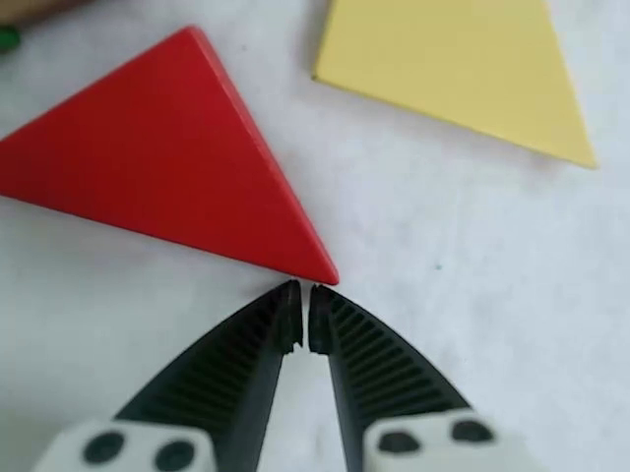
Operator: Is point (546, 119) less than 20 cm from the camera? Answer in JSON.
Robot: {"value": true}
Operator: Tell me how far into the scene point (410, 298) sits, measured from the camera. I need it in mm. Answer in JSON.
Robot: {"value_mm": 128}
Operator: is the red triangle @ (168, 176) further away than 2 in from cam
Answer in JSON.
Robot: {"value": true}
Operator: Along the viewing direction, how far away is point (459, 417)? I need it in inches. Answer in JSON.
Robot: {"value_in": 3.1}
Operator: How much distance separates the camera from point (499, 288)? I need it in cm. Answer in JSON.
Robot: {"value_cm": 12.8}
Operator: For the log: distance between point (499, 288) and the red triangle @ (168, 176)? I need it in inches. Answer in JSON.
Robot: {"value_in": 3.7}
